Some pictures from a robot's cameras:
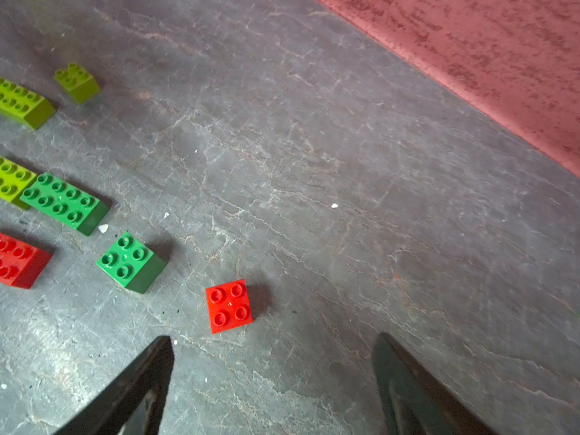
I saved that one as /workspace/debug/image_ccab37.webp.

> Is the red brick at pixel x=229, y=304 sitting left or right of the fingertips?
left
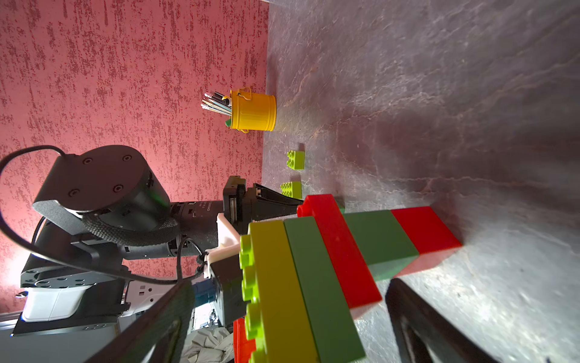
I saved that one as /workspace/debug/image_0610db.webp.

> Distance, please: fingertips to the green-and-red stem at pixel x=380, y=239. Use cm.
6.5
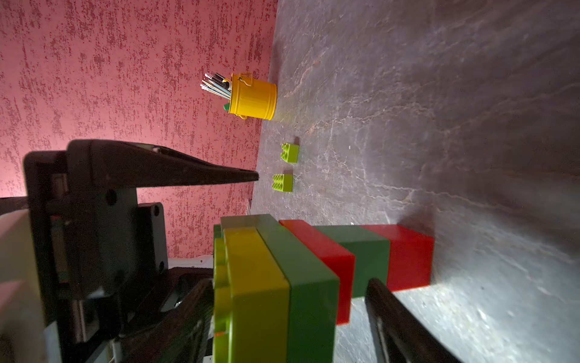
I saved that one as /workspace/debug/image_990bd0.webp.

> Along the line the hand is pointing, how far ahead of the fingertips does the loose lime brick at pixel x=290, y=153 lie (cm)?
28.5
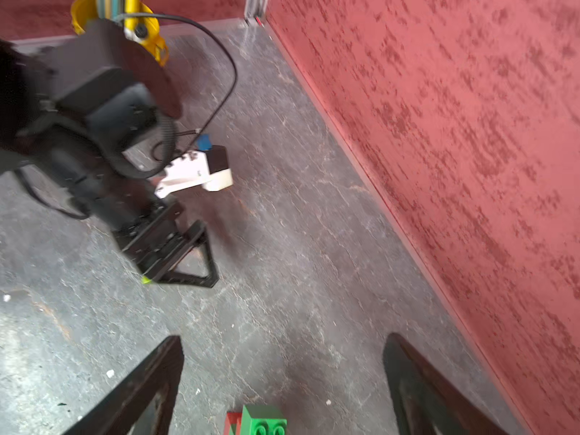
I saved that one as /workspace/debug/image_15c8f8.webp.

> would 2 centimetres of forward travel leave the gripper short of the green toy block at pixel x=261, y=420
yes
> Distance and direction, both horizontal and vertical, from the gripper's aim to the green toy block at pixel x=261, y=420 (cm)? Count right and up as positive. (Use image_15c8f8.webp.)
(-1.6, -14.9)
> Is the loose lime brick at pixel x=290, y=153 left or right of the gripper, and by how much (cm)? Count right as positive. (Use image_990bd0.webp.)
+0.3
